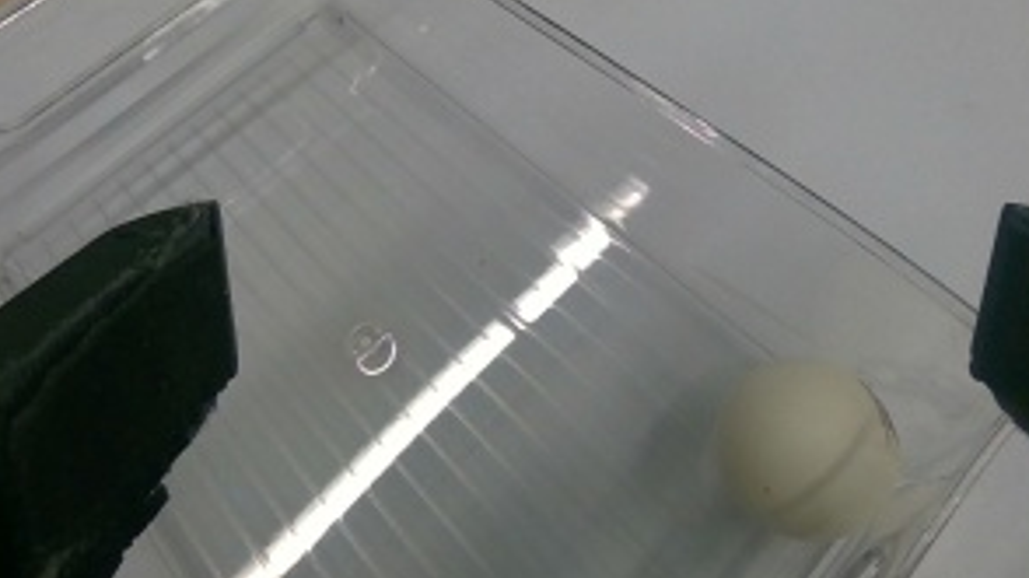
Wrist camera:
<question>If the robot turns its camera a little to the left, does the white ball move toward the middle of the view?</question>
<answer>no</answer>
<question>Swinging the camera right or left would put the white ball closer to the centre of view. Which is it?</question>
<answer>right</answer>
